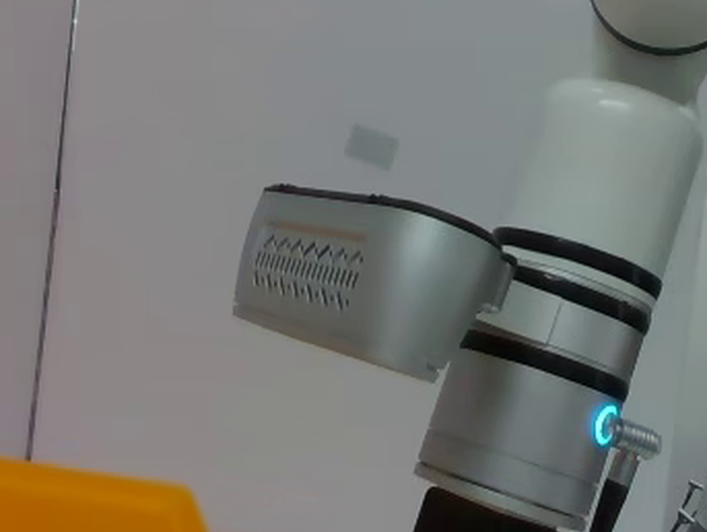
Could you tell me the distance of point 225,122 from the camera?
78.3cm

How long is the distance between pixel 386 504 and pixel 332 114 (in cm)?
24.1

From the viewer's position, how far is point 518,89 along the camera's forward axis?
740 millimetres

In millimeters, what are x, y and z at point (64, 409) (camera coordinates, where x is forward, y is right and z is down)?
(820, -182, 91)

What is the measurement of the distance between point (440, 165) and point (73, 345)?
0.261 m

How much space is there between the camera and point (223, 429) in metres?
0.797

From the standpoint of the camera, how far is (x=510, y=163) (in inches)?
29.31

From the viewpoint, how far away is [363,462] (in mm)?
777

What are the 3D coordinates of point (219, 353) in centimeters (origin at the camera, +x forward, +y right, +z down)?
(79.5, -8.3, 5.5)

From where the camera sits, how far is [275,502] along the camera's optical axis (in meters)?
0.792

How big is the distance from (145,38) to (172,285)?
154 mm

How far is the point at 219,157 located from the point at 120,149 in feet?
0.209

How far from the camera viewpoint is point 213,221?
79.0cm

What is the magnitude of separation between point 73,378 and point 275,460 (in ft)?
0.460

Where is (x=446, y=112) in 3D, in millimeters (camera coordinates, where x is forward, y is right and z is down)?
(750, 56, -93)

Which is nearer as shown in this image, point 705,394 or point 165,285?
point 165,285

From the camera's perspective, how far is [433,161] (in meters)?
0.754

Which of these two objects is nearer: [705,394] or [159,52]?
[159,52]

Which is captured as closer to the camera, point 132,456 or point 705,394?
point 132,456

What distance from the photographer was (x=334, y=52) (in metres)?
0.763

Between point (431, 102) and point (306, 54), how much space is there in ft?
0.272
